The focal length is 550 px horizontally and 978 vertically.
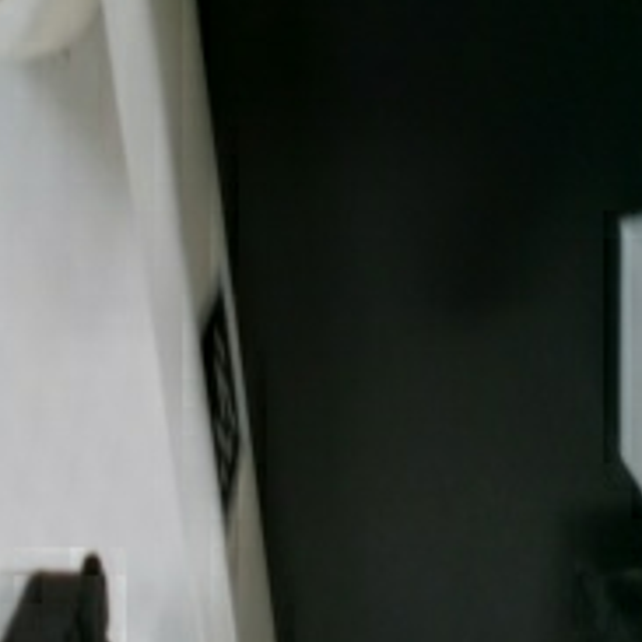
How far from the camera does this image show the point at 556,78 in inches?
4.22

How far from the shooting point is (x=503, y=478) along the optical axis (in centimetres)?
12.2

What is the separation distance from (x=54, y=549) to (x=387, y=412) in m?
0.075

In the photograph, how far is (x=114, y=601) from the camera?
123 mm

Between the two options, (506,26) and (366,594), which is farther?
(366,594)

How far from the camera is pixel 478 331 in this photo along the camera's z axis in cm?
11.6

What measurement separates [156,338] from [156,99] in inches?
0.80

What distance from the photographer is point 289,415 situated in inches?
4.70

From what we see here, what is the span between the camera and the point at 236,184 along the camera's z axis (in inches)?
4.34

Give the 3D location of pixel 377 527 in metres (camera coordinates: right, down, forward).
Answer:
(0.013, 0.026, 0.124)

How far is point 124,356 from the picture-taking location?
11.0 centimetres

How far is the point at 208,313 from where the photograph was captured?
9.7 centimetres

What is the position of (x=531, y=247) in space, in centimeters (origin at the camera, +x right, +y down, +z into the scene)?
(4.2, -0.8, 11.3)

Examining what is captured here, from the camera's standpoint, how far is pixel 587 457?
0.121 m

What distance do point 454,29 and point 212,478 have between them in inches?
2.53

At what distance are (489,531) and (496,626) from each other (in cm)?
1.4

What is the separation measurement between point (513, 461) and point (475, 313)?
21 millimetres

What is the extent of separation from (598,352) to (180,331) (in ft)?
0.279

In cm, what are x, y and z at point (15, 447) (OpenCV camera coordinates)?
(-6.4, 1.5, 11.4)
